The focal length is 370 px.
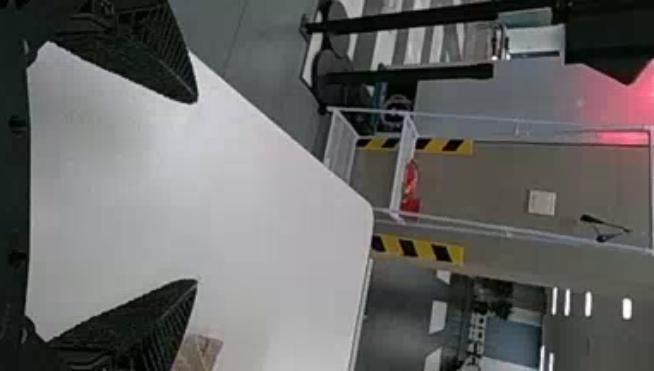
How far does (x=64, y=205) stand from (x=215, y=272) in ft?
0.383

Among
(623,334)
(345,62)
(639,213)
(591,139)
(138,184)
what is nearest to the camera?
(138,184)

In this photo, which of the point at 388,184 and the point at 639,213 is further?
the point at 388,184

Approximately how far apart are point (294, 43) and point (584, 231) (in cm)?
169.2

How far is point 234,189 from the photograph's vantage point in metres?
0.285

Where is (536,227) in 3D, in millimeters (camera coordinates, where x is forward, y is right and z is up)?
(1867, 1082, -218)

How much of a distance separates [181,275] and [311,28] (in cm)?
181.3

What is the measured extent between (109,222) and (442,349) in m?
8.641

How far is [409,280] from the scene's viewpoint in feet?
14.744

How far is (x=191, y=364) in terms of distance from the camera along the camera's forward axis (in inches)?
9.36

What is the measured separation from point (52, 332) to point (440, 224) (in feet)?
6.705

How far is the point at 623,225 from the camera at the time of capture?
5.620 ft

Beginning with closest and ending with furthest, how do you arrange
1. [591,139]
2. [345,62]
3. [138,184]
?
[138,184] → [591,139] → [345,62]

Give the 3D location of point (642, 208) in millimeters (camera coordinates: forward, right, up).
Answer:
(1697, 1508, -111)

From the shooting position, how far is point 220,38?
1.361m

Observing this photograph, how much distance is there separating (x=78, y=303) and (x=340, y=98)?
213.9 centimetres

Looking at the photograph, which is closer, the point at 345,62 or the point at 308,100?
the point at 308,100

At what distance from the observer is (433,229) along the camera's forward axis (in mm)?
2075

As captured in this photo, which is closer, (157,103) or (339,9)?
(157,103)

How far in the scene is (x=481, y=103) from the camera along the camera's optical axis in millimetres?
2219

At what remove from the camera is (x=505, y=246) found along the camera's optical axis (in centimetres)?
190.8

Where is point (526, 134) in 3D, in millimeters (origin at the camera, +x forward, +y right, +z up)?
(2032, 1114, 284)

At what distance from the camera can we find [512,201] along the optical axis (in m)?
1.958
